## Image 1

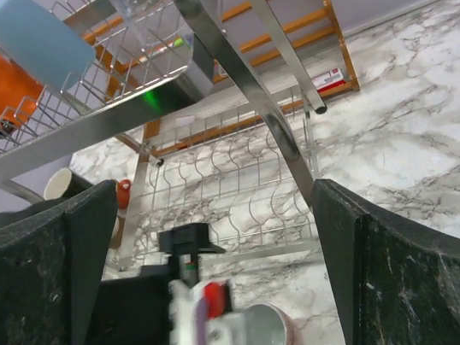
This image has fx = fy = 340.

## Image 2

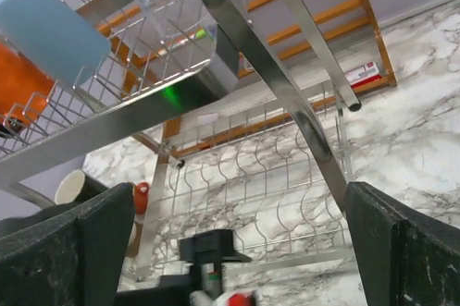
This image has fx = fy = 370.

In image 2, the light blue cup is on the left.
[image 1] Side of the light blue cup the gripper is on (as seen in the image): right
